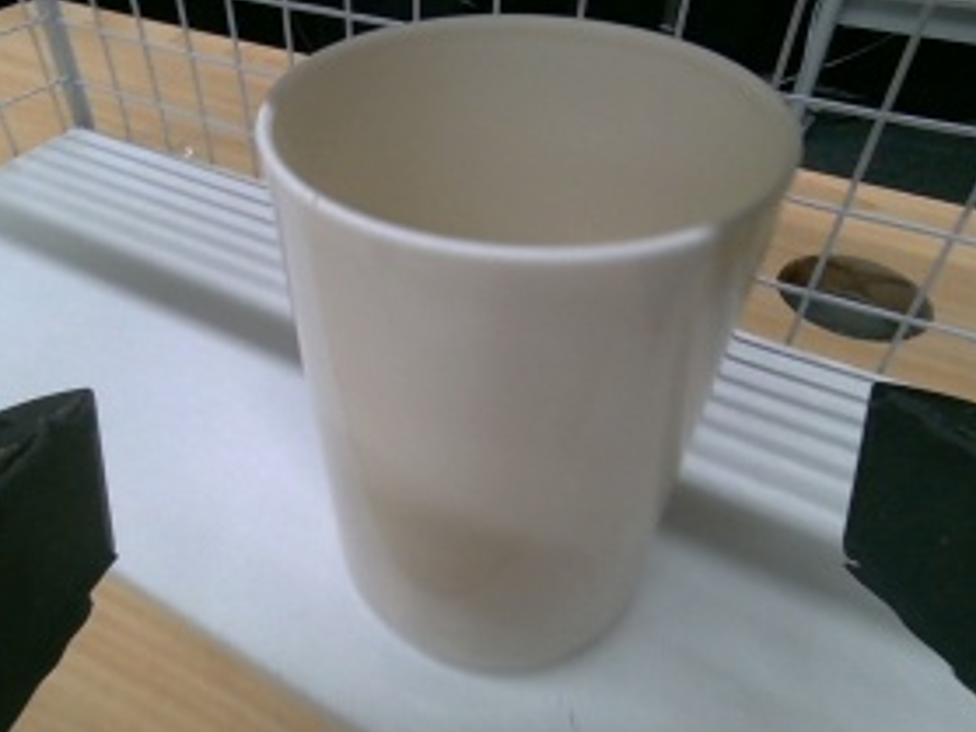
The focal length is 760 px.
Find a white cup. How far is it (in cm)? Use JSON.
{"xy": [529, 334], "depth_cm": 8.4}
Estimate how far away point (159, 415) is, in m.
0.206
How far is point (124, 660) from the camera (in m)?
0.171
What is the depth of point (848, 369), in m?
0.213
